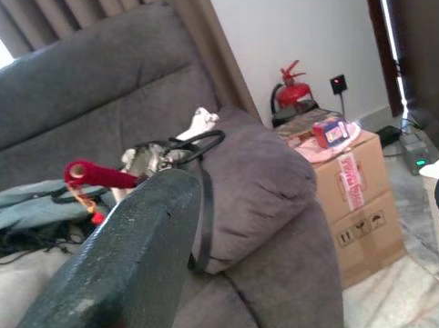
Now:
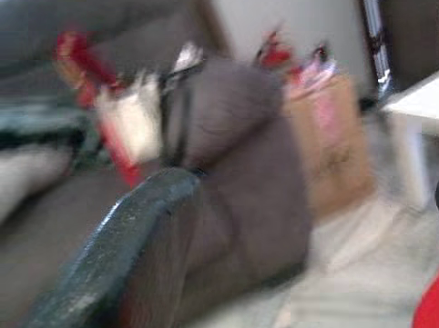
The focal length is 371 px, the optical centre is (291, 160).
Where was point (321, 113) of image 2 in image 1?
[348, 174]
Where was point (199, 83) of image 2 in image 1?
[221, 170]
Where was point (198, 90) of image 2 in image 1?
[219, 180]
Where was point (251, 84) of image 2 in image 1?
[278, 175]
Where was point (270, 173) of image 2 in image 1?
[300, 263]
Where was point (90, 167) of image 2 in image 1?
hidden
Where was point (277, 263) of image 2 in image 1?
out of view
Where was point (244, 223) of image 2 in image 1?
[274, 317]
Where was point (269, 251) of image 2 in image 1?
out of view
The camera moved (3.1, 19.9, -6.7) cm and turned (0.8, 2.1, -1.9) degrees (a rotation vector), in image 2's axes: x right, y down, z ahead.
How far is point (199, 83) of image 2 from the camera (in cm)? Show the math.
Same point in image 1: (221, 170)
Lens distortion: small
With the camera's turn undone = (221, 170) rotated by (-0.8, -2.1, 1.9) degrees = (206, 173)
Shift in y = 173 - 83 = 90 px
Pixels from centre = 173 - 160 = 13 px
Depth = (focal length * move down - pixels from centre * move ahead) / shift = (371 * 19.9 - 13 * (-6.7)) / 90 = (7382.9 - (-87.1)) / 90 = 7470 / 90 = 83.0 cm
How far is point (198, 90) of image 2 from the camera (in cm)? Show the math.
Same point in image 1: (219, 180)
Lens distortion: small
With the camera's turn undone = (219, 180) rotated by (-0.8, -2.1, 1.9) degrees = (204, 183)
Shift in y = 183 - 90 = 93 px
Pixels from centre = 183 - 160 = 23 px
Depth = (focal length * move down - pixels from centre * move ahead) / shift = (371 * 19.9 - 23 * (-6.7)) / 93 = (7382.9 - (-154.1)) / 93 = 7537 / 93 = 81.0 cm
